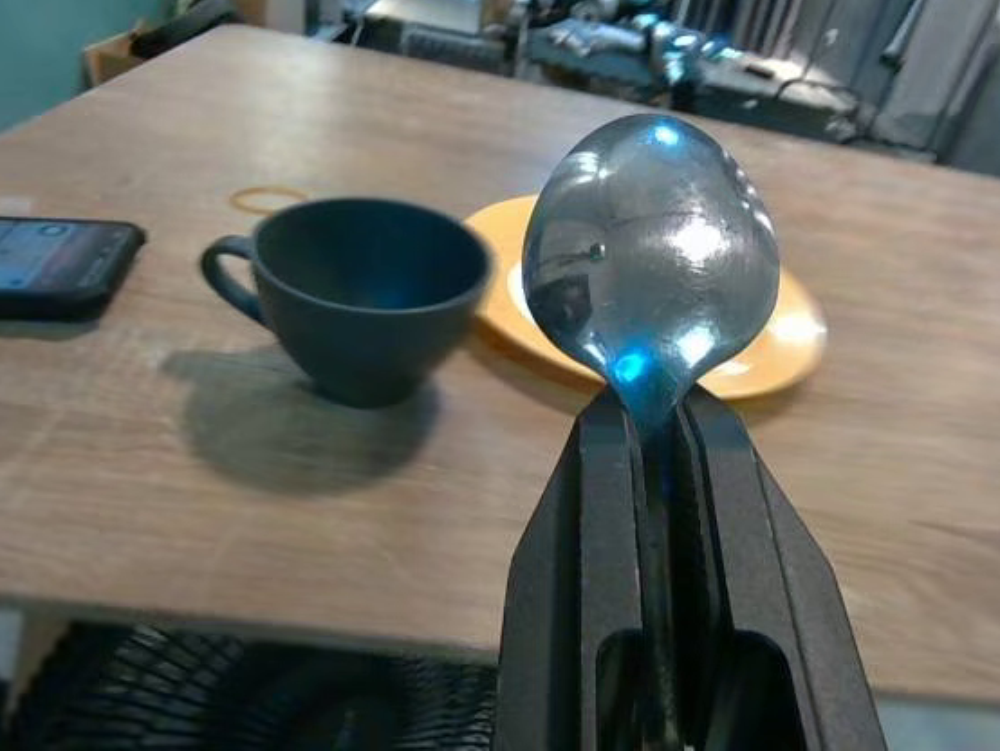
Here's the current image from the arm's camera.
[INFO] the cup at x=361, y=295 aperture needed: 94 mm
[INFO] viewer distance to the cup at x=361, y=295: 331 mm
